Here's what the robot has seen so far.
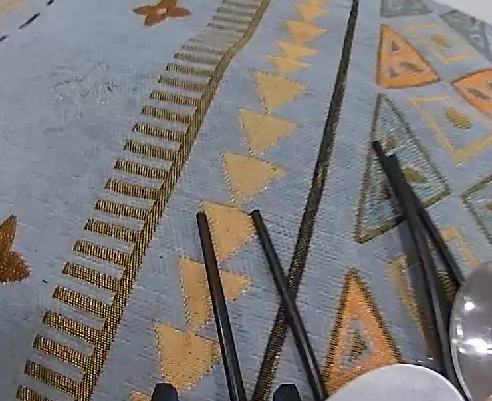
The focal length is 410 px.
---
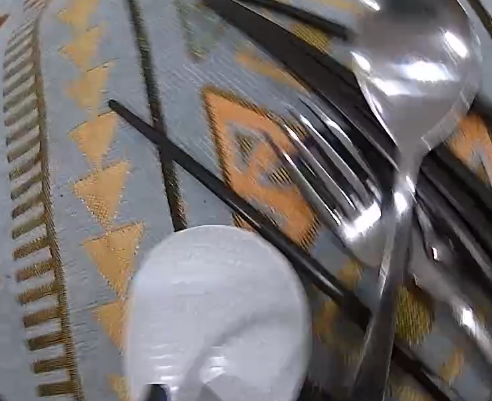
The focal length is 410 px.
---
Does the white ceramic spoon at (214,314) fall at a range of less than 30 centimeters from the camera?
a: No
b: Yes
b: Yes
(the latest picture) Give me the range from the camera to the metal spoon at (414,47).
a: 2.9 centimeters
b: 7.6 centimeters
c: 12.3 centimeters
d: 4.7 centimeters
c: 12.3 centimeters
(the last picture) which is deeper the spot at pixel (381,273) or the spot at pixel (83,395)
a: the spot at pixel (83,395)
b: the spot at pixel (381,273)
a: the spot at pixel (83,395)
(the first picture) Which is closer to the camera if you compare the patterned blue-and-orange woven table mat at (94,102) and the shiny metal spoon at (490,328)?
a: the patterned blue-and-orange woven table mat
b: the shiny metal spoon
b: the shiny metal spoon
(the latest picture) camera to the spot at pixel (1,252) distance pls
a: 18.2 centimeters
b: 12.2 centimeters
a: 18.2 centimeters
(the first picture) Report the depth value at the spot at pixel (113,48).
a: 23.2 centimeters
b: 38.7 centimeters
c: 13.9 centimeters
a: 23.2 centimeters
